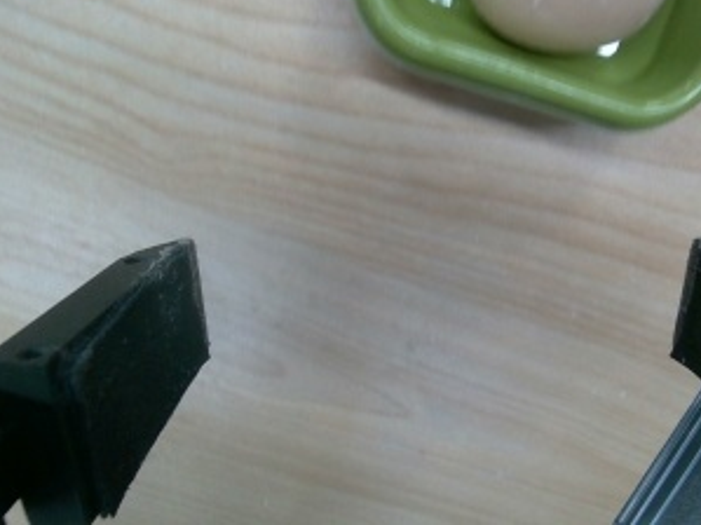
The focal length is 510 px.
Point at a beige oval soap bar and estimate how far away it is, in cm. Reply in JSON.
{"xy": [563, 5], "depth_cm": 11.7}
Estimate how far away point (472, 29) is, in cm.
12.8
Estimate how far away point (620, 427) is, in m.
0.197
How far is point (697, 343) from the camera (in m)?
0.087
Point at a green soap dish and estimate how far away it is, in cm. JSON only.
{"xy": [634, 85], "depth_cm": 13.1}
